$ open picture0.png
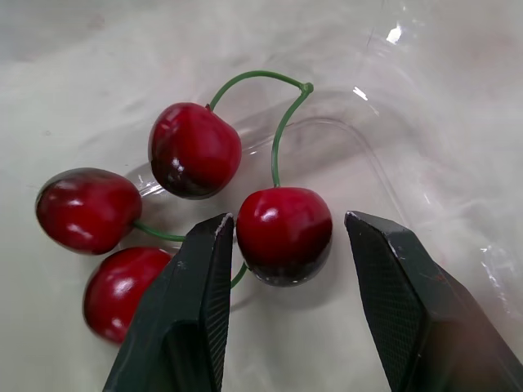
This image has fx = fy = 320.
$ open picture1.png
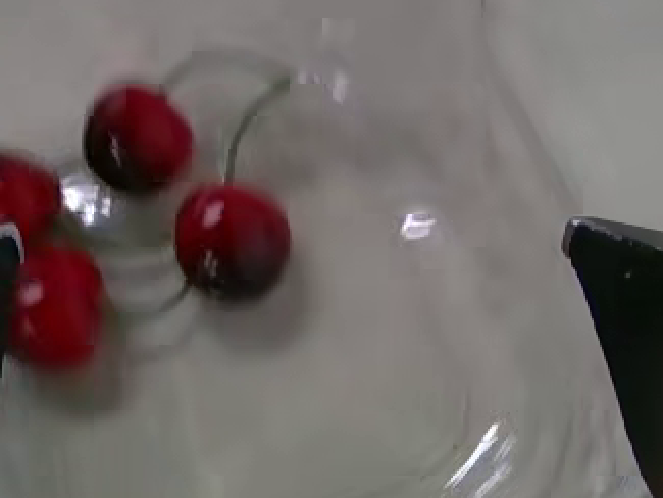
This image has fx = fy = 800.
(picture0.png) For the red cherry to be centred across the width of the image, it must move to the right.
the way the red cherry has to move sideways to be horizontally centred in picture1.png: right.
